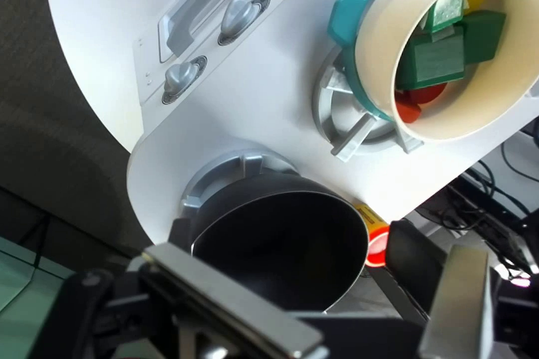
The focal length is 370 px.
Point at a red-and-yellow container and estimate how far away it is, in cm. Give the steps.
Pixel: (377, 231)
Edge pixels: (369, 207), (381, 267)
Size in the image = √((381 − 369)² + (267 − 207)²) = 61 px
Real size ≈ 6.5 cm
Depth = focal length × real size / size in the image = 370 × 6.5 / 61 = 39.4 cm
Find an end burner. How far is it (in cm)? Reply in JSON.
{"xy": [251, 165], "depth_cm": 32.3}
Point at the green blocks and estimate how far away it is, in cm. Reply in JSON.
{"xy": [436, 54], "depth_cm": 26.6}
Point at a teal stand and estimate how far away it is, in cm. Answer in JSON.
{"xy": [344, 25], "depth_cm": 27.2}
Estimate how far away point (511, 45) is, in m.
0.280
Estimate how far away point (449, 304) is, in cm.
9.1
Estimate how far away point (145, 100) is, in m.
0.389
